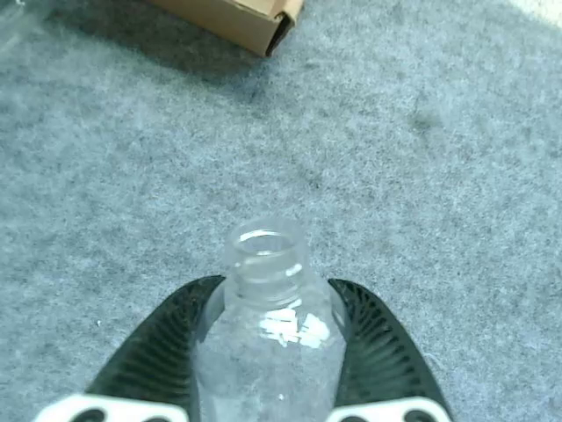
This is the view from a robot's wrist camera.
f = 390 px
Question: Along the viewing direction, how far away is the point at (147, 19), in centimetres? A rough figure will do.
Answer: Roughly 17 centimetres from the viewpoint.

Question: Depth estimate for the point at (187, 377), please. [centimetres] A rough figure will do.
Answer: That's 8 centimetres.

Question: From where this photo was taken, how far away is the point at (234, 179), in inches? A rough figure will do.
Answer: That's 7 inches.

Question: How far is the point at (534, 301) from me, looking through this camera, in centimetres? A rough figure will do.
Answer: The depth is 22 centimetres.

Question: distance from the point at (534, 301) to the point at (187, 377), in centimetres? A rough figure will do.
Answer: roughly 21 centimetres

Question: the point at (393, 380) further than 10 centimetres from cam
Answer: No

